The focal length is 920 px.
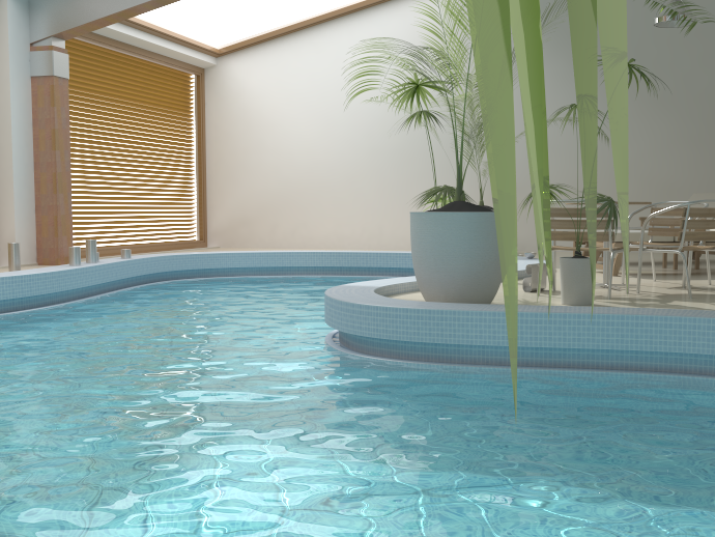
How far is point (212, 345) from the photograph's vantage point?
624cm

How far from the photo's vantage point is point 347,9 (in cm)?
1468

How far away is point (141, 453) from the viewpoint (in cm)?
350

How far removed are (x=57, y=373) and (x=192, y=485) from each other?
94.9 inches

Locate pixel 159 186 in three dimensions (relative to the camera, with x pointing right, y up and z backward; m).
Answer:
(-3.14, 1.30, -14.71)

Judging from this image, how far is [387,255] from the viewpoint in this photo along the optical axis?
12.4 metres

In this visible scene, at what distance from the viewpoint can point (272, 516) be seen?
2.77m

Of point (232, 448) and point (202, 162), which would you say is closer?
point (232, 448)

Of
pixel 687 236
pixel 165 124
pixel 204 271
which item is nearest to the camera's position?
pixel 687 236

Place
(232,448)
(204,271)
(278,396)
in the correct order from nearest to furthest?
(232,448)
(278,396)
(204,271)

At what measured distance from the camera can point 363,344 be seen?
589cm

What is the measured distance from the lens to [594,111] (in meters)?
0.23

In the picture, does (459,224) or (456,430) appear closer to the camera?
(456,430)

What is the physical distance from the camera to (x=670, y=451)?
3.47 m

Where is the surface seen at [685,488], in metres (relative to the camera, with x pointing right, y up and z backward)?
(1.09, -0.73, -3.00)

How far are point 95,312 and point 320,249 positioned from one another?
7.08 m

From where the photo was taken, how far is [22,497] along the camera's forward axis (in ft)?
9.78

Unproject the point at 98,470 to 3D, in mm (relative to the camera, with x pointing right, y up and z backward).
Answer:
(-918, -716, -3279)

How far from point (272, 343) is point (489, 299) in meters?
1.52

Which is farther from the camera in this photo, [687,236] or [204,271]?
[204,271]

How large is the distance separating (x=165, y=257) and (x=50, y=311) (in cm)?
334

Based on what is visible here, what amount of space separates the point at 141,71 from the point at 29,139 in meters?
3.73

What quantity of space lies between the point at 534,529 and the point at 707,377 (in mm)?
2709
